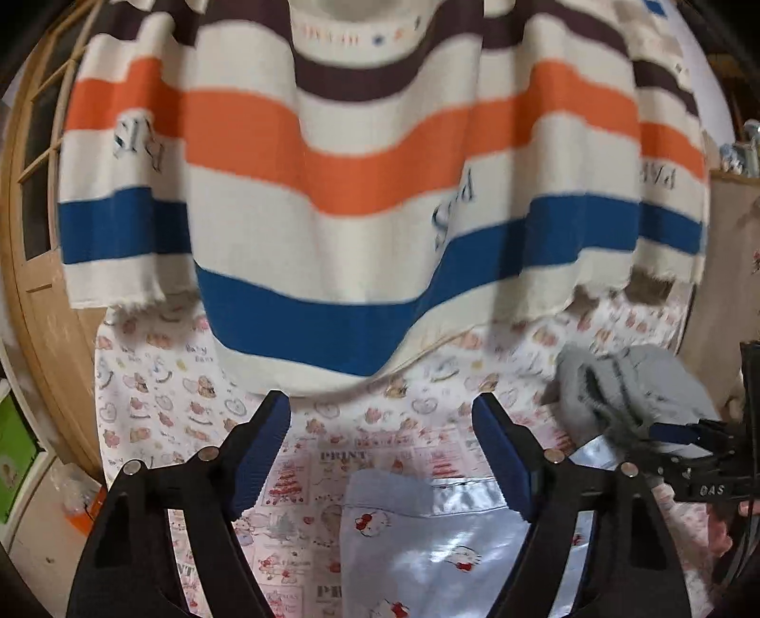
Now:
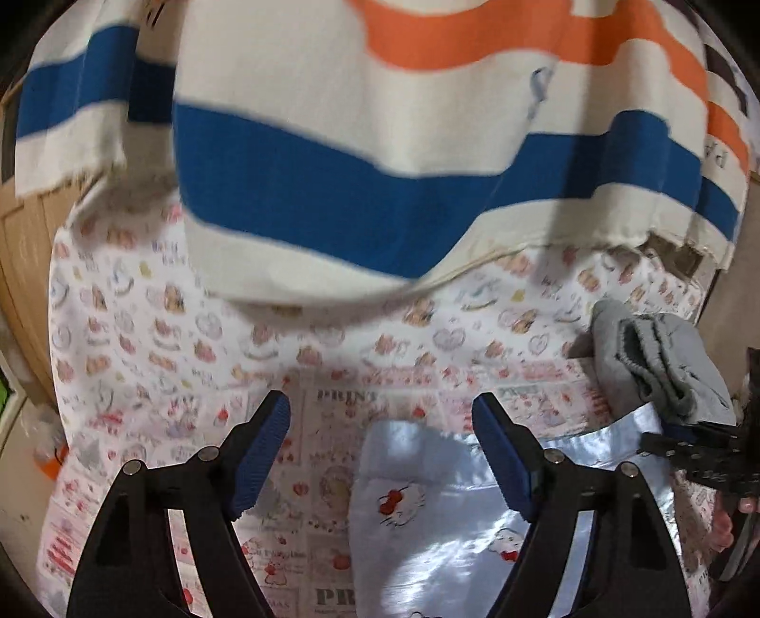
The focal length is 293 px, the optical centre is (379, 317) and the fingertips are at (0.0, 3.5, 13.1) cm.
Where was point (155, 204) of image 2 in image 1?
[185, 316]
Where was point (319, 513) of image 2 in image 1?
[321, 535]
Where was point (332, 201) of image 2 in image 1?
[309, 331]
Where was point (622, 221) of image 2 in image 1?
[537, 299]
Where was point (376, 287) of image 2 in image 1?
[349, 383]
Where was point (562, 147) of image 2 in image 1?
[493, 236]
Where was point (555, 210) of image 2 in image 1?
[495, 291]
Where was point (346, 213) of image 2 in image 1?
[320, 338]
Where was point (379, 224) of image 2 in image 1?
[343, 342]
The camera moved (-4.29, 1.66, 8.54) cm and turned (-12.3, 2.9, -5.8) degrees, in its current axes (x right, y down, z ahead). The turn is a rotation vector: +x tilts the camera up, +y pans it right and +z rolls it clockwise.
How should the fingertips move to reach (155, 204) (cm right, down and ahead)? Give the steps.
In image 1: (185, 316)
Lens distortion: too large to triangulate
Estimated depth ≈ 19.8 cm
Right of the camera ≈ -20.8 cm
Down from the camera ≈ -10.5 cm
From the fingertips = (right, down, depth) − fingertips = (-20.8, -10.5, 19.8) − (0.0, 3.5, 13.1) = (-20.8, -14.0, 6.7) cm
Between the fingers? no
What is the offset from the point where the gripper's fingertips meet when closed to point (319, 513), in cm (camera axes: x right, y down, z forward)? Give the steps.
In image 1: (321, 535)
Lens distortion: too large to triangulate
Estimated depth ≈ 15.6 cm
Right of the camera ≈ -3.8 cm
Down from the camera ≈ 12.8 cm
From the fingertips = (right, down, depth) − fingertips = (-3.8, 12.8, 15.6) − (0.0, 3.5, 13.1) = (-3.8, 9.3, 2.5) cm
Between the fingers? no
